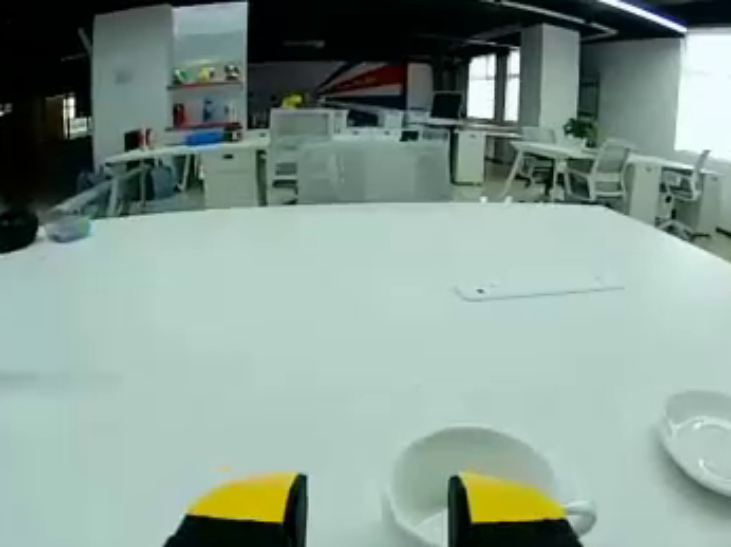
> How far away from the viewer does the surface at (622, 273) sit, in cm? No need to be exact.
69 centimetres
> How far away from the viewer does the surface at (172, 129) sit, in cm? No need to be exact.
362 centimetres
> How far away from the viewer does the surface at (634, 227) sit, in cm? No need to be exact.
101 centimetres
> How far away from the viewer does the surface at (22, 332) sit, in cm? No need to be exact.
47 centimetres
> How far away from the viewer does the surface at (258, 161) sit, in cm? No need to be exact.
325 centimetres
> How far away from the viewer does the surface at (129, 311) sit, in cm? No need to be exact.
54 centimetres
